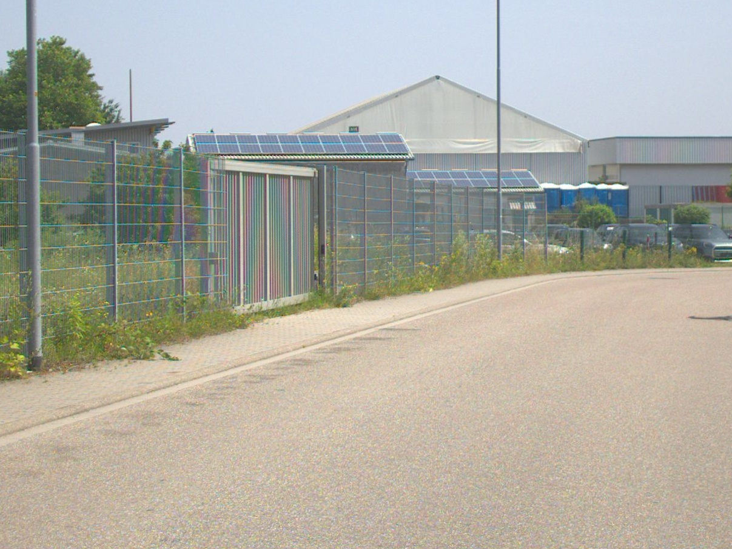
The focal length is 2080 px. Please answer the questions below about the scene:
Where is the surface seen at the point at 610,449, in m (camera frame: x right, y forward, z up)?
(1.56, 13.28, -1.11)

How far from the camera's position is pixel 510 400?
16.6 metres

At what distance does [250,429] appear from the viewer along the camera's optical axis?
14.2m

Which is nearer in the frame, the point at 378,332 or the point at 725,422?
the point at 725,422

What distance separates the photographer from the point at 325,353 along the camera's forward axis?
21.2 meters

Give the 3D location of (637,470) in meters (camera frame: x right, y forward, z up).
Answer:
(1.61, 12.30, -1.15)

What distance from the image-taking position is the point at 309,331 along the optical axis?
966 inches

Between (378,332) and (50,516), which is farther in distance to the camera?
(378,332)

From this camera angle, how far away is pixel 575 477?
11988 mm

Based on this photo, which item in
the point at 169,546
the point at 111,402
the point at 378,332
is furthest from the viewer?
the point at 378,332

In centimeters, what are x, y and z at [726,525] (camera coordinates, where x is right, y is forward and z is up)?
(179, 1031, -124)

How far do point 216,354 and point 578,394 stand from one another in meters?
4.55

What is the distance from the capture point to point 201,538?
375 inches

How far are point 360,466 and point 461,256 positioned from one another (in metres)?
29.6

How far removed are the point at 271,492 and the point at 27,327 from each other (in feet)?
23.9

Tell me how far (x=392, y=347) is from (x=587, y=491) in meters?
11.1

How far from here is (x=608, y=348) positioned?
2300cm

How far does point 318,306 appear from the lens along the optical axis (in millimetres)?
29744

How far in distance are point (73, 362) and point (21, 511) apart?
8219mm

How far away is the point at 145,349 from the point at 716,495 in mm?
9303

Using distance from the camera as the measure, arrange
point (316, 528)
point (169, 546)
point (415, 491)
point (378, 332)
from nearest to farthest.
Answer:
point (169, 546) → point (316, 528) → point (415, 491) → point (378, 332)

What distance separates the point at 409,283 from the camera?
35.8 meters

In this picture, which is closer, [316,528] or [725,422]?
[316,528]
